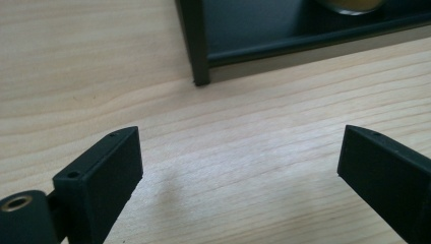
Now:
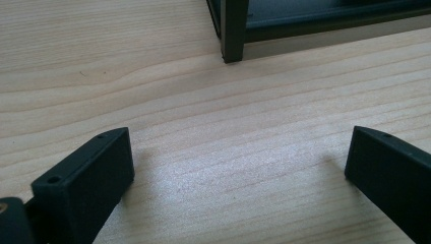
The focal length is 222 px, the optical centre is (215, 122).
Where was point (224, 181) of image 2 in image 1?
[192, 187]
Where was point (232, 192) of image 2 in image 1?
[198, 196]
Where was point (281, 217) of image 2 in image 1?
[235, 214]
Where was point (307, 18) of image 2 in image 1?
[262, 49]
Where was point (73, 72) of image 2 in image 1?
[68, 98]
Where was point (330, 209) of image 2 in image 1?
[274, 207]
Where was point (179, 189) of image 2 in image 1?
[156, 194]
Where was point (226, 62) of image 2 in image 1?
[196, 85]
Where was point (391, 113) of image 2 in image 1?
[330, 127]
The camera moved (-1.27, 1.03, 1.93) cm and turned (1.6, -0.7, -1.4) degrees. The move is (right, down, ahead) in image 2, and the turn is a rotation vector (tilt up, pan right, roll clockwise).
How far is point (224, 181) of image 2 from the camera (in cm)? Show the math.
Match in image 1: (192, 187)
Lens distortion: small
Without the rotation = (192, 187) rotated by (-1.6, 0.7, 1.4) degrees = (193, 193)
Parallax in x = 193 - 224 = -31 px
Pixels from centre = 193 - 215 = -22 px
Depth = (focal length * move right - pixels from centre * move ahead) / parallax = (222 * (-1.27) - (-22) * 1.93) / (-31) = (-281.94 - (-42.46)) / (-31) = -239.48 / (-31) = 7.7 cm
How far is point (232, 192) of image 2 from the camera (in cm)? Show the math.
Match in image 1: (198, 196)
Lens distortion: small
Without the rotation = (198, 196) rotated by (-1.6, 0.7, 1.4) degrees = (199, 202)
Parallax in x = 199 - 232 = -33 px
Pixels from centre = 199 - 215 = -16 px
Depth = (focal length * move right - pixels from centre * move ahead) / parallax = (222 * (-1.27) - (-16) * 1.93) / (-33) = (-281.94 - (-30.88)) / (-33) = -251.06 / (-33) = 7.6 cm
